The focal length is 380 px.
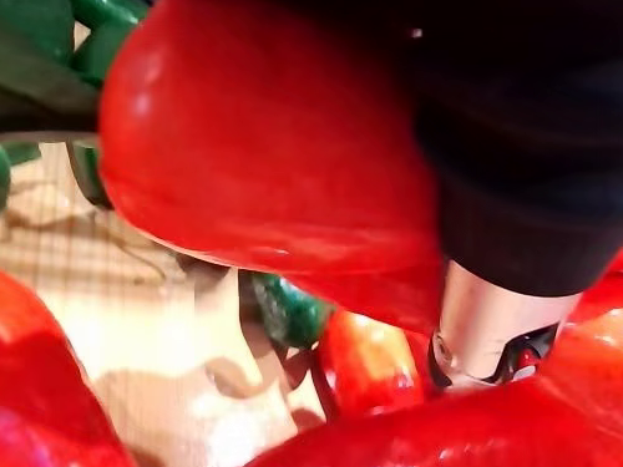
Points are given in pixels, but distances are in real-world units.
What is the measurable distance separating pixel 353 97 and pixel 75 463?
10.9cm

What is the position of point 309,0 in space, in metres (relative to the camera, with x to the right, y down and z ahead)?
(0.000, -0.040, 0.065)

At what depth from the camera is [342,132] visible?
0.069 meters

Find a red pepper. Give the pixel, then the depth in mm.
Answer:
(257,140), 70 mm

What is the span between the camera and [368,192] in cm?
7.2

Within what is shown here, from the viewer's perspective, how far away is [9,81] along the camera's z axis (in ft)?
0.299

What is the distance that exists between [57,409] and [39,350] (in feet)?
0.052

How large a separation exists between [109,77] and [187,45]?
1.8 centimetres

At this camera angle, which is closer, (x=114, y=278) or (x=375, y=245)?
(x=375, y=245)

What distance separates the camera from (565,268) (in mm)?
64

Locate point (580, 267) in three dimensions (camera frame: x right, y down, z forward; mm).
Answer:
(49, 6, 64)

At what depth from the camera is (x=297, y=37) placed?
0.217 ft

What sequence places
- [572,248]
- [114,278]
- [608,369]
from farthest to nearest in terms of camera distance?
[114,278], [608,369], [572,248]

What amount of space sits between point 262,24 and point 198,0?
0.42 inches

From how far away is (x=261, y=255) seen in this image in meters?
0.080

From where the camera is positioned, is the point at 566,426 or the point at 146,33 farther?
the point at 566,426

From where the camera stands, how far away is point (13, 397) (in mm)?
98

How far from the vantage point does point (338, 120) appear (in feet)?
0.225
